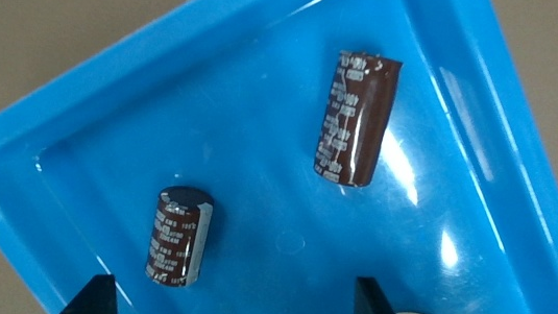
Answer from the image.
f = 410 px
Query: How do I reposition the tool tip sideways and up or down so it's aimed at the dark brown capacitor near <185, 209>? Use a full sentence.
Result: For the TCP to aim directly at the dark brown capacitor near <185, 209>, the required in-plane correction is 2.7 centimetres left and 2.8 centimetres up.
